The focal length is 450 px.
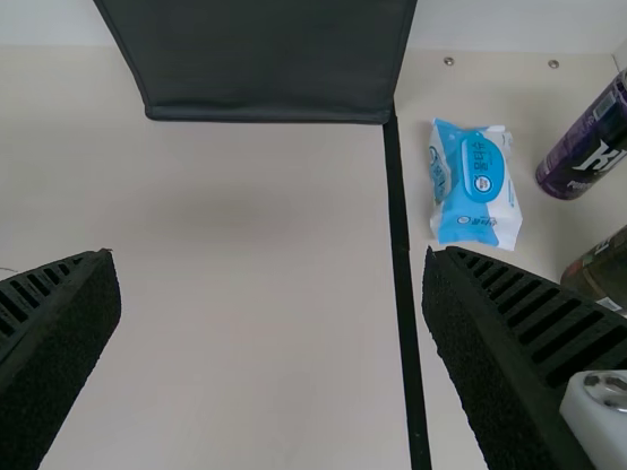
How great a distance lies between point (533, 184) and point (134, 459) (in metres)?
0.502

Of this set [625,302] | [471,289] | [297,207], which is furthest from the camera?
[297,207]

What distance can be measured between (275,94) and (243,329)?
264mm

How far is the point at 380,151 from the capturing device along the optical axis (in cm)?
52.7

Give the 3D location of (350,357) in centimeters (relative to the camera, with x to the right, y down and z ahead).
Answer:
(3.5, 11.7, 42.7)

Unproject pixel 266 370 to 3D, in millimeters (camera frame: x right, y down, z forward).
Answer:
(-44, 128, 419)

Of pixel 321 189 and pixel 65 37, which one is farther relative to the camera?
pixel 65 37

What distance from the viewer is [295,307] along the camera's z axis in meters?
0.445

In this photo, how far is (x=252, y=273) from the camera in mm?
459

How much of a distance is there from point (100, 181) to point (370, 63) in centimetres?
32.6

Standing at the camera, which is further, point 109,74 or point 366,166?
point 109,74

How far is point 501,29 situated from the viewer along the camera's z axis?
1.877ft

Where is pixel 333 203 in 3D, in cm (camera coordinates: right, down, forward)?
(2.2, -3.5, 49.6)

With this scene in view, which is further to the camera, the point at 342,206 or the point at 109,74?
the point at 109,74

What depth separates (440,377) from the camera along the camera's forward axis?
423 mm

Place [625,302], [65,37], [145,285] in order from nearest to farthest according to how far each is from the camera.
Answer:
1. [625,302]
2. [145,285]
3. [65,37]

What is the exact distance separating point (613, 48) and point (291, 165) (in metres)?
0.469

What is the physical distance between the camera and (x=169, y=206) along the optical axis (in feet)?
1.597

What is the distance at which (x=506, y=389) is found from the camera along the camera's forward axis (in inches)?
2.84

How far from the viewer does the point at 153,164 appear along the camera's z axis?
1.668ft

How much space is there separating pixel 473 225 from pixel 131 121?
1.353 feet

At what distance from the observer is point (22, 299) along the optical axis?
87 mm

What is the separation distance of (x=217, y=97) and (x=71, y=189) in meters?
0.195
